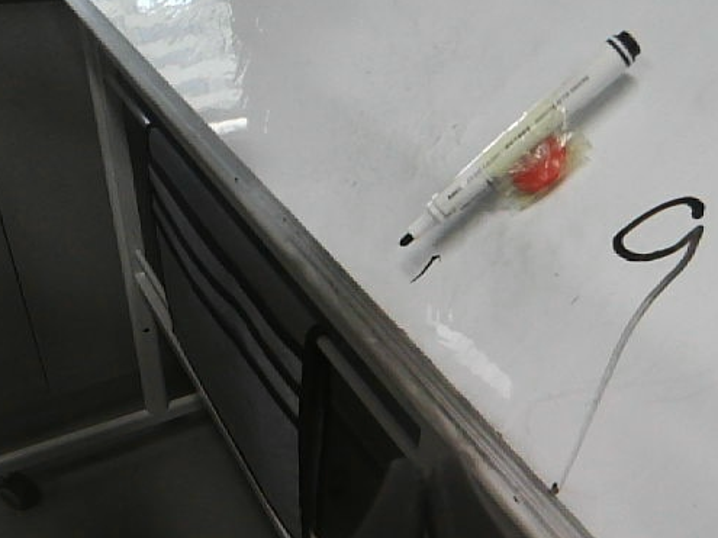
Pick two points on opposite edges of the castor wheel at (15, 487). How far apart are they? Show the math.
Physical size: about 6.4 cm
Edge pixels: (5, 477), (33, 505)
Size in the image = sqrt((33 - 5)^2 + (505 - 477)^2) = 40 px
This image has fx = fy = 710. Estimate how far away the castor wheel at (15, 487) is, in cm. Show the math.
Distance from the camera = focal length * physical size / size in the image = 710 * 6.4 / 40 = 113.6 cm
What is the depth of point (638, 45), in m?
0.31
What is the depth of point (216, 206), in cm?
59.7
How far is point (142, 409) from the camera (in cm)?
130.8
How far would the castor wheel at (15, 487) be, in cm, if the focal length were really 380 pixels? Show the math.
Distance from the camera = focal length * physical size / size in the image = 380 * 6.4 / 40 = 60.8 cm
